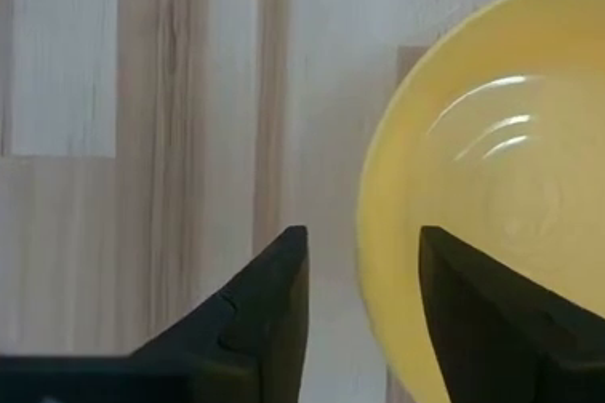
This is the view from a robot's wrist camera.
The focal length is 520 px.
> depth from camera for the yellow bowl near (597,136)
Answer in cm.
16.0cm.
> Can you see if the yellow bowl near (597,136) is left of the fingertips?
Nope.
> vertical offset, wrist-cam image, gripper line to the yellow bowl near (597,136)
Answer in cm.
Up: 0.5cm.
